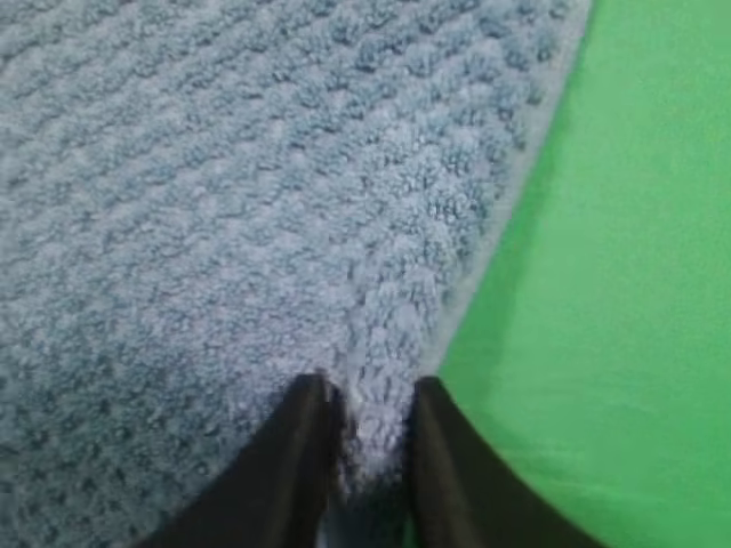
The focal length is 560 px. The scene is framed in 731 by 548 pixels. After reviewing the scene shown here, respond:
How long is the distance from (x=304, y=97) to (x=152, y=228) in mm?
42

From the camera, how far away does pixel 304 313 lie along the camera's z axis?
117mm

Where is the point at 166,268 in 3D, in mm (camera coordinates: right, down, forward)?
(-42, 2, 119)

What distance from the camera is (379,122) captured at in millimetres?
116

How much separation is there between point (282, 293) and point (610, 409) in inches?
2.82

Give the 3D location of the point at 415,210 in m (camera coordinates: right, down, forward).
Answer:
(0.010, -0.010, 0.114)

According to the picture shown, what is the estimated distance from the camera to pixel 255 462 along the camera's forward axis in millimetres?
84

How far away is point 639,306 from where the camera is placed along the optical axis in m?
0.114

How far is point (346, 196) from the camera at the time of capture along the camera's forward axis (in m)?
0.117

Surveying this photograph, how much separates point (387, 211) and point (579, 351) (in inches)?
1.91

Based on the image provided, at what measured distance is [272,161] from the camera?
11.8 cm

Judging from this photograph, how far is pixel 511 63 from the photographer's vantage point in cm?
11.3

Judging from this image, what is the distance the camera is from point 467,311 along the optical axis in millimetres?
116

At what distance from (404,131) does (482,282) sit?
0.035 metres

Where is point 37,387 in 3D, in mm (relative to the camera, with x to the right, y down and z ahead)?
(-69, 27, 120)

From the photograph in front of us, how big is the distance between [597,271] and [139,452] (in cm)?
10.1

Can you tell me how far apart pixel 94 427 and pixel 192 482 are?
52 mm

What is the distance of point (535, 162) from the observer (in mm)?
114
